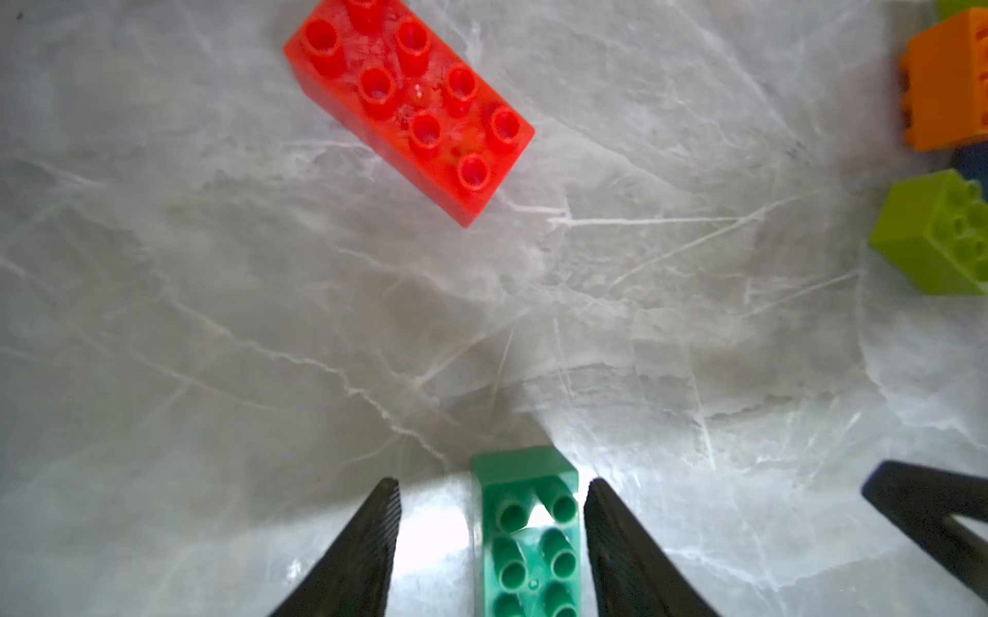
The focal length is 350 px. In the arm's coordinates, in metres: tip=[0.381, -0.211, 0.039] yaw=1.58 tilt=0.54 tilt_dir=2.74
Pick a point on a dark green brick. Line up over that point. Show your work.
Dark green brick: at (526, 526)
Spot straight below the gripper: (485, 486)
Error right in the image ≈ 0.011 m
Error up in the image ≈ -0.010 m
Image right, in the arm's axes = (cos(yaw), sin(yaw)) = (cos(1.58), sin(1.58)) = (-0.009, 1.000)
Image up, in the arm's axes = (-sin(yaw), cos(yaw)) = (-1.000, -0.009)
Move = error right × image right + error up × image up = 0.011 × (-0.009, 1.000) + (-0.010) × (-1.000, -0.009) = (0.010, 0.011) m
Goal = tip + move = (0.381, -0.211) + (0.010, 0.011) = (0.391, -0.200) m
Length of the move = √(0.010² + 0.011²) = 0.015 m
Already lined up (within 0.02 m)? 0.015 < 0.02, so yes
